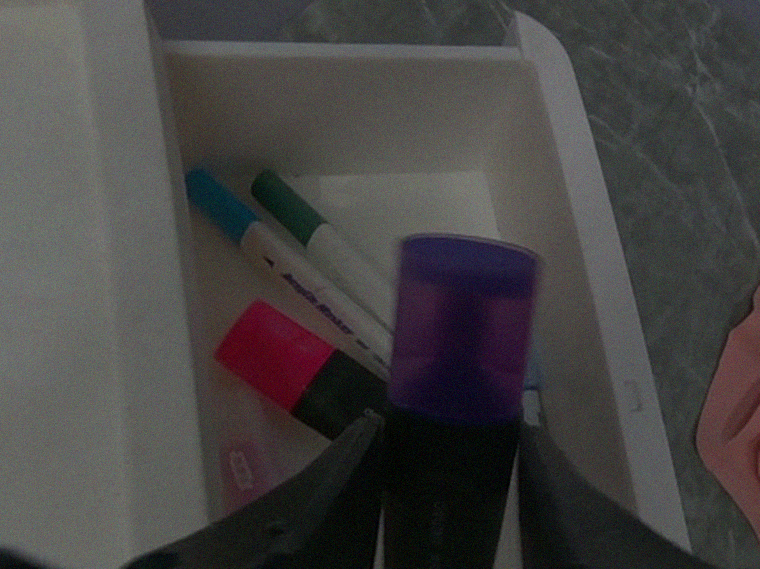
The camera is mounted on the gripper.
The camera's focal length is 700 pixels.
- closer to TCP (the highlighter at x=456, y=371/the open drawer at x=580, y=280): the highlighter
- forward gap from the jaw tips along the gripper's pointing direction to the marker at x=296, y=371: 6.0 cm
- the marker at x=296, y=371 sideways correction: left by 5.5 cm
